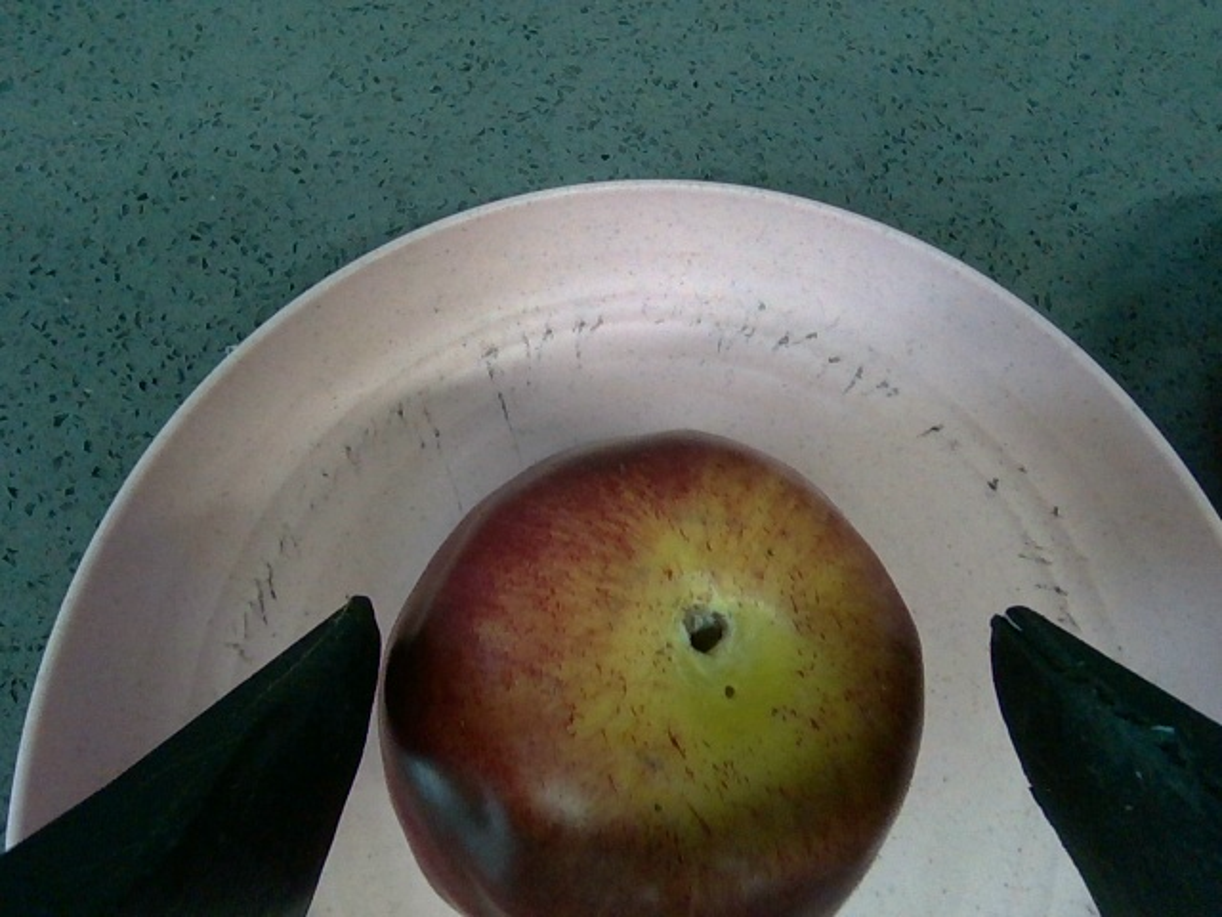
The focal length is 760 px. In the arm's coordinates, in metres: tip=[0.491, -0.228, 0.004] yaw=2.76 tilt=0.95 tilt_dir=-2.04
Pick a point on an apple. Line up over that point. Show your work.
Apple: at (650, 669)
Going straight down, the gripper lands at: (676, 630)
Offset right in the image ~ -0.006 m
Offset up in the image ~ -0.008 m
Image right, in the arm's axes = (cos(yaw), sin(yaw)) = (cos(2.76), sin(2.76)) = (-0.928, 0.372)
Image up, in the arm's axes = (-sin(yaw), cos(yaw)) = (-0.372, -0.928)
Move = offset right * image right + offset up * image up = -0.006 * (-0.928, 0.372) + (-0.008) * (-0.372, -0.928) = (0.009, 0.005) m
Target = tip + move = (0.491, -0.228) + (0.009, 0.005) = (0.500, -0.223) m
Distance to move = sqrt(0.009**2 + 0.005**2) = 0.010 m
Lined up already (within 0.02 m)? 0.010 < 0.02, so yes
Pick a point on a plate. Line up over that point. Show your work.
Plate: at (573, 287)
Going straight down, the gripper lands at: (676, 630)
Offset right in the image ~ -0.012 m
Offset up in the image ~ 0.084 m
Image right, in the arm's axes = (cos(yaw), sin(yaw)) = (cos(2.76), sin(2.76)) = (-0.928, 0.372)
Image up, in the arm's axes = (-sin(yaw), cos(yaw)) = (-0.372, -0.928)
Move = offset right * image right + offset up * image up = -0.012 * (-0.928, 0.372) + 0.084 * (-0.372, -0.928) = (-0.020, -0.082) m
Target = tip + move = (0.491, -0.228) + (-0.020, -0.082) = (0.471, -0.310) m
Distance to move = sqrt((-0.020)**2 + (-0.082)**2) = 0.084 m
Lined up already (within 0.02 m)? 0.084 >= 0.02, so no
